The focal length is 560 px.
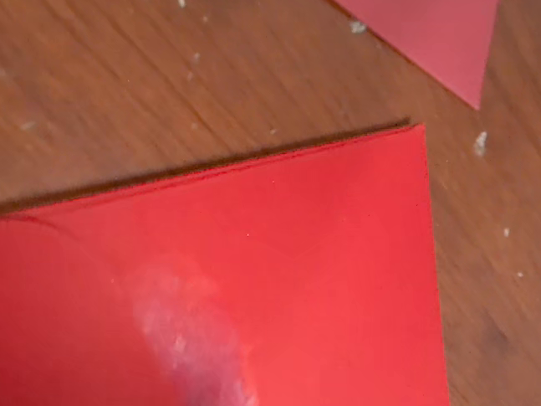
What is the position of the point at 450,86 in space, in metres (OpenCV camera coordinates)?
(0.048, -0.030, 0.156)

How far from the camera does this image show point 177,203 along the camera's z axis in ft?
0.33

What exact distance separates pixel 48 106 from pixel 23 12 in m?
0.01

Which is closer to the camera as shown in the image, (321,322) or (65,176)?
(65,176)

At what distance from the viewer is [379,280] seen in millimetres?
137

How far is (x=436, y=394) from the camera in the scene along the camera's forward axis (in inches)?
6.00

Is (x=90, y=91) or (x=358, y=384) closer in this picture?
(x=90, y=91)

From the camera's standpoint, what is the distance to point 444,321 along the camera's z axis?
15.7cm

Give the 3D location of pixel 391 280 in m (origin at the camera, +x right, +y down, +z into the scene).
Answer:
(0.029, 0.017, 0.140)

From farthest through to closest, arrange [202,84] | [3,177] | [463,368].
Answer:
1. [463,368]
2. [202,84]
3. [3,177]

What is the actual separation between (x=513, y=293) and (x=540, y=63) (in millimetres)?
70

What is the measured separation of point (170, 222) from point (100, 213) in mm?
13

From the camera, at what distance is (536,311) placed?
18.8 centimetres

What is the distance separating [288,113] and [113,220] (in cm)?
4.5

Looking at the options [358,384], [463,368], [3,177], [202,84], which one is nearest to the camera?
[3,177]

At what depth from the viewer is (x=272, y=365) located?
0.377 feet

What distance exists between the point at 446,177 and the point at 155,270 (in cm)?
9.0

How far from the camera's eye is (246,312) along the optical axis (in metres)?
0.11

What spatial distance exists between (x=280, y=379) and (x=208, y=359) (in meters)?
0.02

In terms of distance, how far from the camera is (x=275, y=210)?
116 mm

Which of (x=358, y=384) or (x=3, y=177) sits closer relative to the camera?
(x=3, y=177)

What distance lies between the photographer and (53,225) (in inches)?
3.44

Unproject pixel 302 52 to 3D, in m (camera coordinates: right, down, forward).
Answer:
(0.006, -0.031, 0.122)
